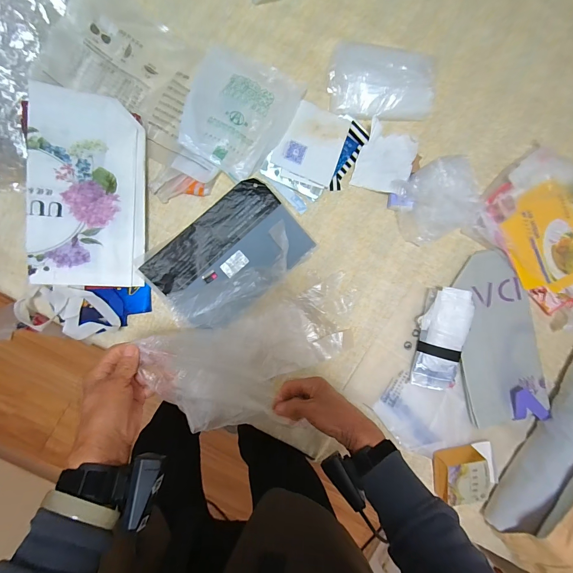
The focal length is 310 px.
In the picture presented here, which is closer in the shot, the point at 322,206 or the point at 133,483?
the point at 133,483

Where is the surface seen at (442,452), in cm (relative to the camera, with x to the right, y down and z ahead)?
(31.3, 33.3, 62.5)

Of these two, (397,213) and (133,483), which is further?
(397,213)

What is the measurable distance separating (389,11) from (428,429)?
795 millimetres

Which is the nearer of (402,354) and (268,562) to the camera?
(268,562)

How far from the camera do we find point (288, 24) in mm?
573

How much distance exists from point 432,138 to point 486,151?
0.12m

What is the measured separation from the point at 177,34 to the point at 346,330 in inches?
24.56

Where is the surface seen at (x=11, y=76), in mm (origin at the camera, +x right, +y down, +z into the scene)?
(-430, -328, 488)

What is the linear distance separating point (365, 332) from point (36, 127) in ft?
2.20

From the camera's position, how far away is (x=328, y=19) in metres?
0.57

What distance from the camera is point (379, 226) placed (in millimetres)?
645

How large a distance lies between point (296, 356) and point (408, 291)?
0.872 feet

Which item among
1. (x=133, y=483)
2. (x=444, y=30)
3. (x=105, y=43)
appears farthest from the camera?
(x=444, y=30)

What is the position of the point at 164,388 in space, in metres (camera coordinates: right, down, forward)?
(-0.164, 0.138, 0.422)

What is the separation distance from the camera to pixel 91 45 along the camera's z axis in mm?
517

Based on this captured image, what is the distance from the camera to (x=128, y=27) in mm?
524

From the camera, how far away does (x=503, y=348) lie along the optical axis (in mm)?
641

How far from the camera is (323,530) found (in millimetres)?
406

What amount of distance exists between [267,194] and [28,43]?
1.400 ft

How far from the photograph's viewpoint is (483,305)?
0.64m

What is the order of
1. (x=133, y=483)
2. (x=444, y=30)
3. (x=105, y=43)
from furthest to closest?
(x=444, y=30), (x=105, y=43), (x=133, y=483)

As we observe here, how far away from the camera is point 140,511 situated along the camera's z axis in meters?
0.33
